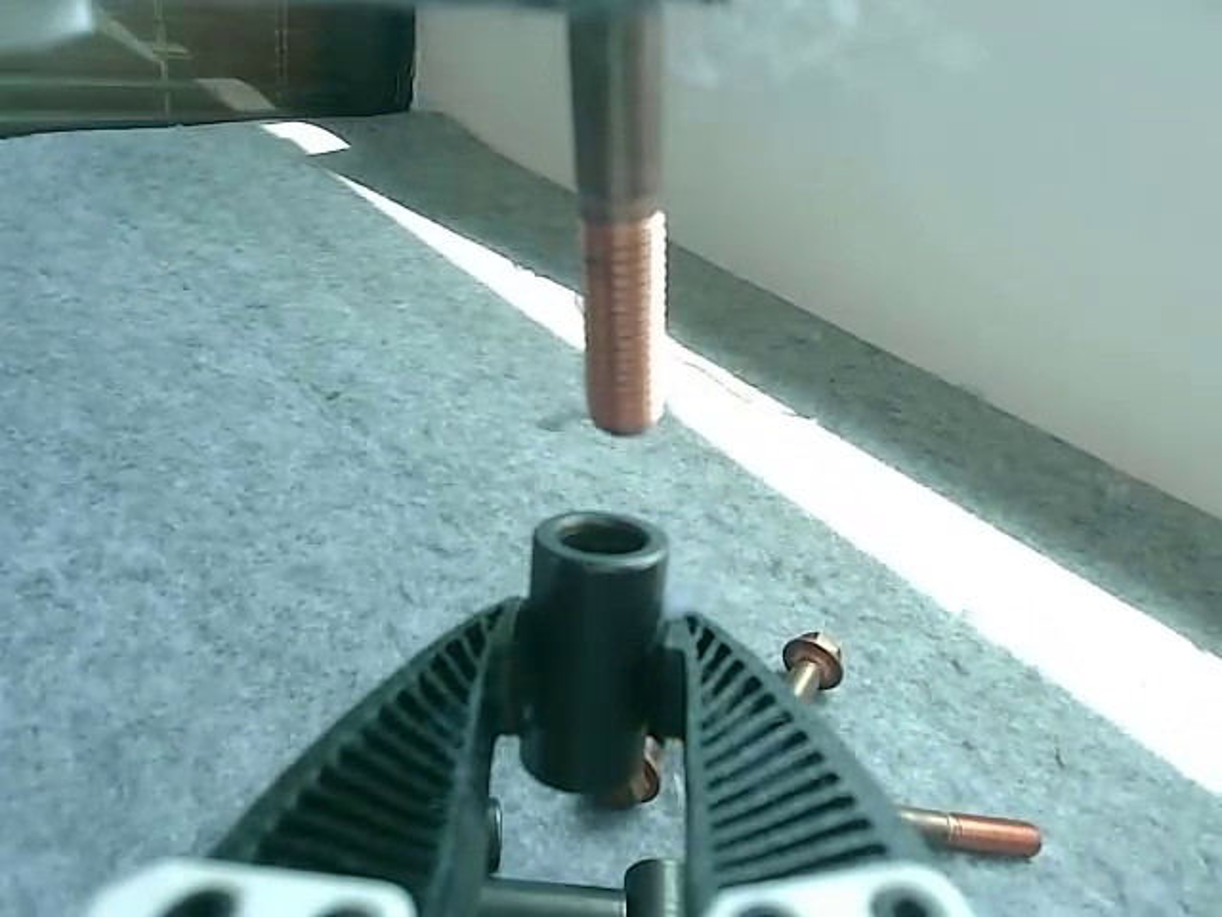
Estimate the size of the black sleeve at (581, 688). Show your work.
Physical size ~ 4.0 cm
Opposite edges: (570, 791), (602, 512)
Size in the image = sqrt((602 - 570)**2 + (791 - 512)**2) = 281 px
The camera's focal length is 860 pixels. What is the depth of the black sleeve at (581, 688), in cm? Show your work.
Distance from the camera = focal length * physical size / size in the image = 860 * 4.0 / 281 = 12.2 cm
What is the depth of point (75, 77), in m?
0.582
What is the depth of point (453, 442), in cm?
36.3
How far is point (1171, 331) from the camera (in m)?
0.412
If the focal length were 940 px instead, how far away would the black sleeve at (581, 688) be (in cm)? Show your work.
Distance from the camera = focal length * physical size / size in the image = 940 * 4.0 / 281 = 13.4 cm
